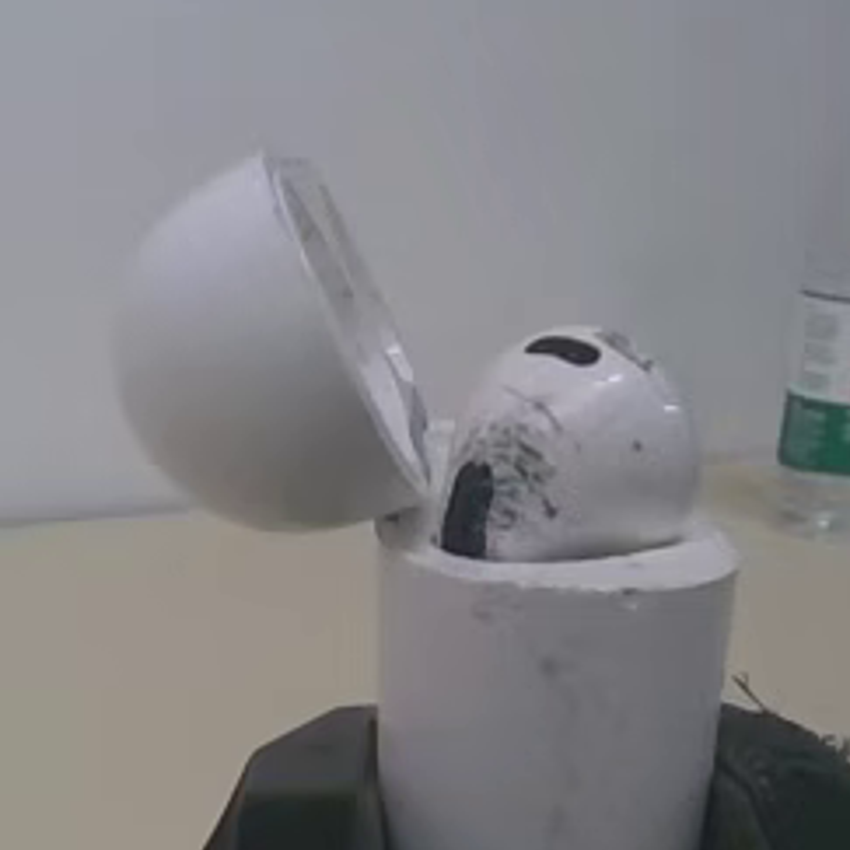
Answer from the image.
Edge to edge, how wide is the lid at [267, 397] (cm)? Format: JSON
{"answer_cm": 1.5}
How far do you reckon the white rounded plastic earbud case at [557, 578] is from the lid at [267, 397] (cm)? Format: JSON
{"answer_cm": 1.8}
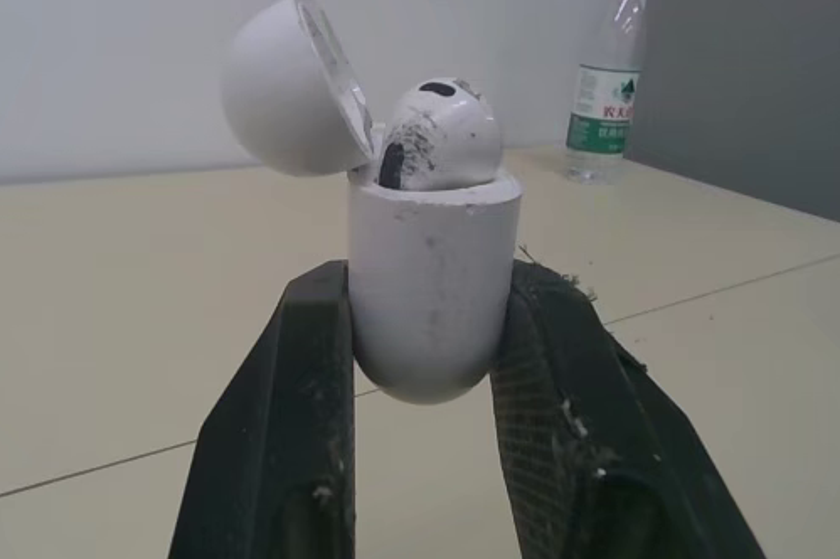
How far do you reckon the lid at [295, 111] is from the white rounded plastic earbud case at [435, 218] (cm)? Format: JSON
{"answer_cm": 1.9}
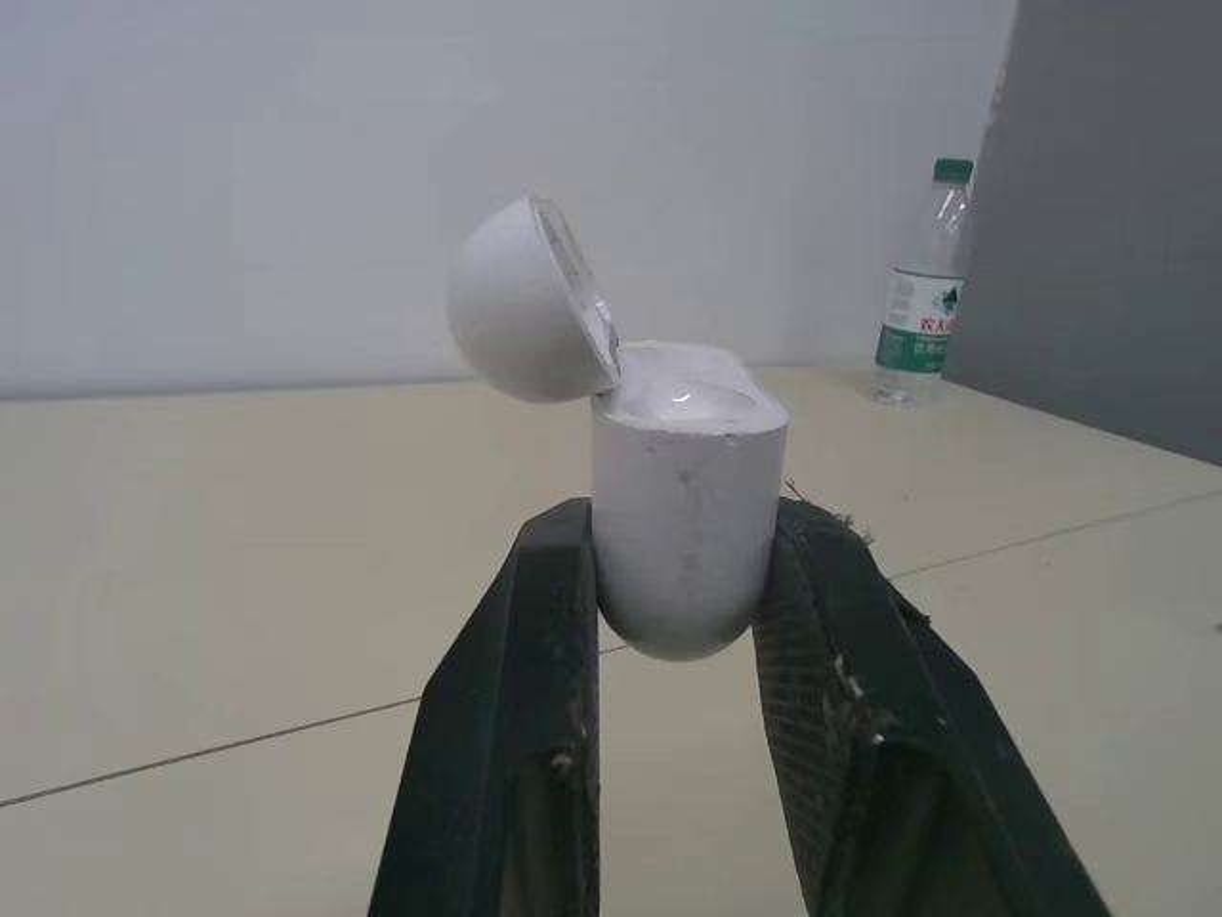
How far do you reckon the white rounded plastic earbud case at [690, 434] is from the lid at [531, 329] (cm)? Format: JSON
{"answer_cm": 1.8}
